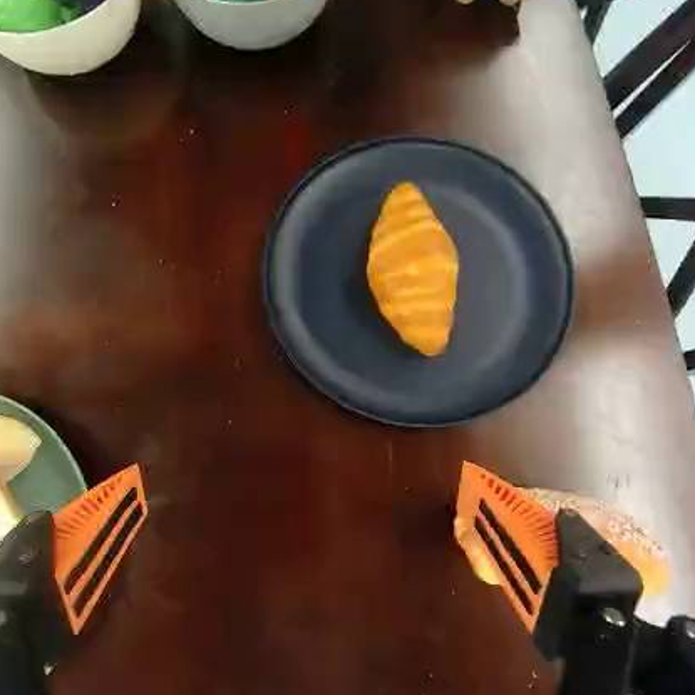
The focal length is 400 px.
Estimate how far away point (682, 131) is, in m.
1.18
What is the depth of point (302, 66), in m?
0.38
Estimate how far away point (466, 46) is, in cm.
38.8
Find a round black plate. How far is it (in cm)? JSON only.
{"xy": [513, 335], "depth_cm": 33.5}
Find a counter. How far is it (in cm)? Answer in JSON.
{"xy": [235, 648], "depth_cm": 29.8}
